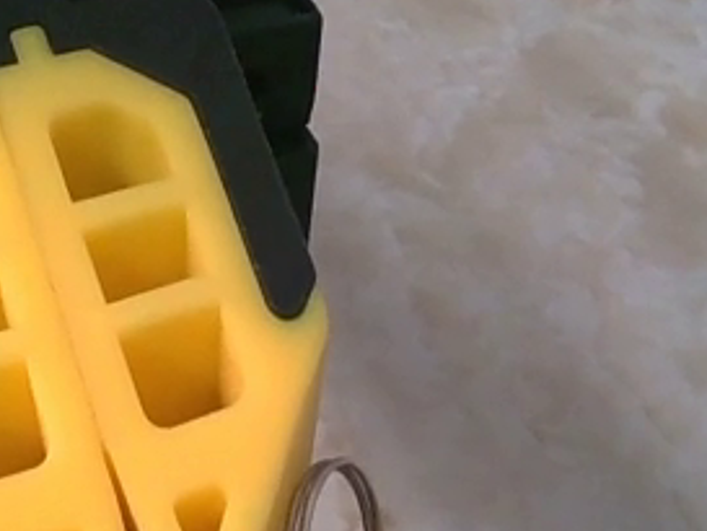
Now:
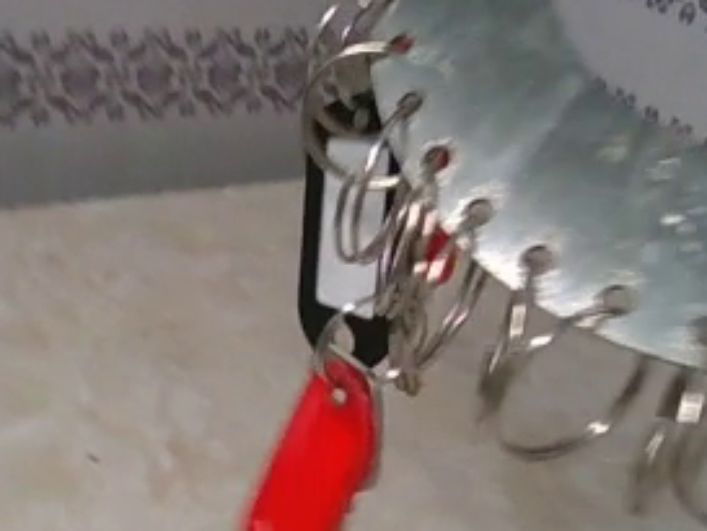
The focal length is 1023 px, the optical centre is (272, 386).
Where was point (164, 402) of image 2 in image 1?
hidden
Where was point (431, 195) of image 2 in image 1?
moved
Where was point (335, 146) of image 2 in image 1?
moved
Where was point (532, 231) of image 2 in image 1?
moved
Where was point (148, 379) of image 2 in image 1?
hidden
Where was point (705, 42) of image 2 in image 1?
out of view
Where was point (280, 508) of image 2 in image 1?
moved
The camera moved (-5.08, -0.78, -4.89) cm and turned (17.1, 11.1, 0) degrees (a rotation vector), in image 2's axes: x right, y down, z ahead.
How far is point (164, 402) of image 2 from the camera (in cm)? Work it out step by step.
Same point in image 1: hidden, so can't triangulate
Estimated depth ≈ 56.5 cm
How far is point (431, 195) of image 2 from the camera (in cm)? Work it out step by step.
Same point in image 1: it moved, so can't triangulate
Estimated depth ≈ 13.6 cm
